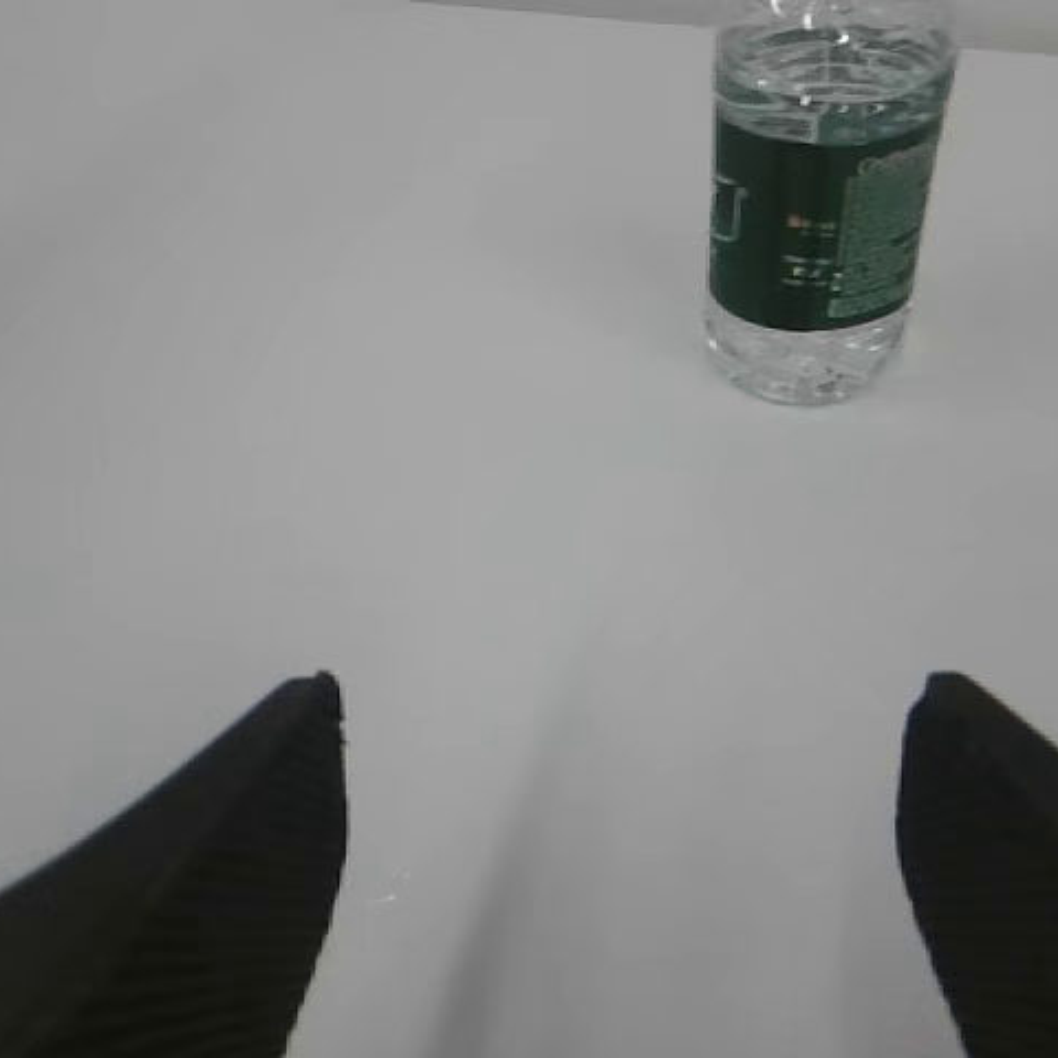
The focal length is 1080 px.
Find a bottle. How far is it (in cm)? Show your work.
Pixel: (818, 208)
Opposite edges: (712, 197), (926, 205)
Span in pixels = sqrt((926 - 712)^2 + (205 - 197)^2) = 214 px
True span: about 5.5 cm
Distance = focal length * true span / span in pixels = 1080 * 5.5 / 214 = 27.8 cm
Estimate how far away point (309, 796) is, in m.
0.10
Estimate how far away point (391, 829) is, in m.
0.21
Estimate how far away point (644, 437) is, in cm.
30.6
